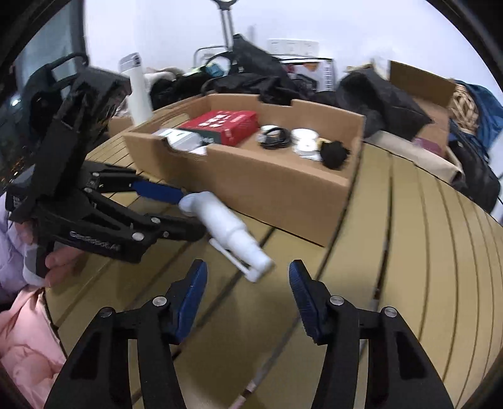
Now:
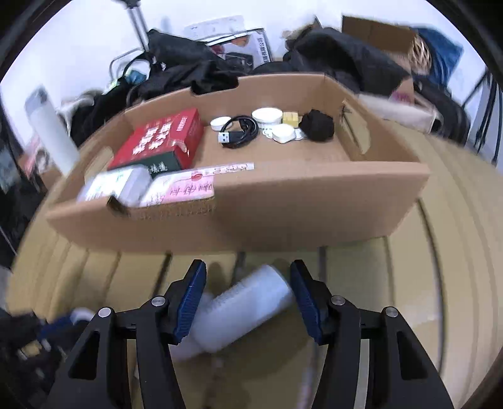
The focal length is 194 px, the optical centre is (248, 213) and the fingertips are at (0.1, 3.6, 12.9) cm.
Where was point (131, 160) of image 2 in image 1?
[195, 128]
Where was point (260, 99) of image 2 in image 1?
[303, 121]
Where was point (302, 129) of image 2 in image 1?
[320, 153]
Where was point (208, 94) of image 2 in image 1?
[269, 104]
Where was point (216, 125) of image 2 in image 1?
[264, 129]
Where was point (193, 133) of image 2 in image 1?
[243, 128]
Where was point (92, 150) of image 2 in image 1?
[171, 112]
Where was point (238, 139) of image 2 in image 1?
[270, 142]
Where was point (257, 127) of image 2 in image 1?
[290, 141]
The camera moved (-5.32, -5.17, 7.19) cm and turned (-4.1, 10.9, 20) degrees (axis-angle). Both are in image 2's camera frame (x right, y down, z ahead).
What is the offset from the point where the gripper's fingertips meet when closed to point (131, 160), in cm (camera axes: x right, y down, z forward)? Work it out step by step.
Same point in image 1: (195, 128)
Lens distortion: significant, but it mostly cancels in the depth
Corrected for the turn = (195, 128) rotated by (4.1, -10.9, -20) degrees = (118, 136)
Shift in y = 136 - 160 = -24 px
Pixels from centre = 136 - 213 = -77 px
Depth = (focal length * move down - pixels from centre * move ahead) / shift = (194 * (-5.17) - (-77) * 7.19) / (-24) = (-1002.98 - (-553.63)) / (-24) = -449.35 / (-24) = 18.7 cm
Right of the camera: about -13.3 cm
Down from the camera: about -6.0 cm
Offset = (right, down, depth) - fingertips = (-13.3, -6.0, 18.7) - (0.1, 3.6, 12.9) = (-13.4, -9.6, 5.8) cm
Between the fingers? no
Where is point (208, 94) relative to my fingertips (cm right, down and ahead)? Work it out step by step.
Same point in image 1: (269, 104)
Lens distortion: too large to triangulate
Depth: about 21.6 cm
Right of the camera: about -5.2 cm
Down from the camera: about -15.6 cm
Offset = (right, down, depth) - fingertips = (-5.2, -15.6, 21.6) - (0.1, 3.6, 12.9) = (-5.3, -19.2, 8.7) cm
Between the fingers? no
